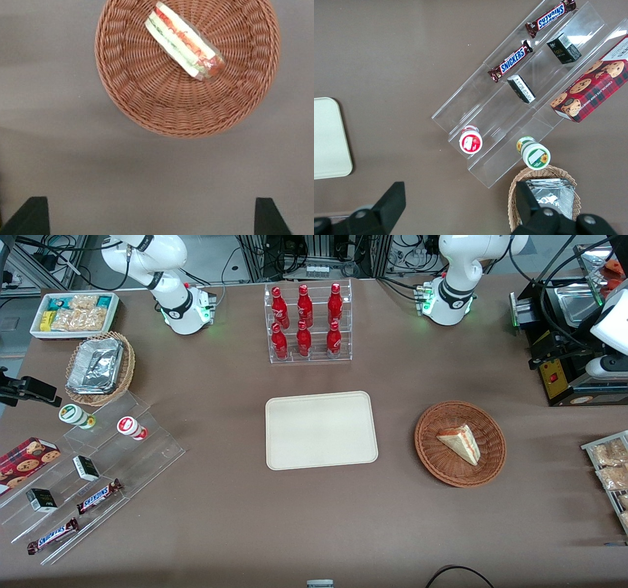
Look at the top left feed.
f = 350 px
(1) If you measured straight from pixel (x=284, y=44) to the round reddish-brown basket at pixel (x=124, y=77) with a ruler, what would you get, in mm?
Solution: 283 mm.
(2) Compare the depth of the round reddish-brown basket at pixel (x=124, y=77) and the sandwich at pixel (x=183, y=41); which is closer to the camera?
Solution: The sandwich.
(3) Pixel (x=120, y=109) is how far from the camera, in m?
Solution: 0.582 m.
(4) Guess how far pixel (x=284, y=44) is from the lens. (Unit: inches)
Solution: 23.2 in.
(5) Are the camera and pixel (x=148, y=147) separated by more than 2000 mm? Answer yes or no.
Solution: No.
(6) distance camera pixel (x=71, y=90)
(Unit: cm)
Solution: 63.5 cm.
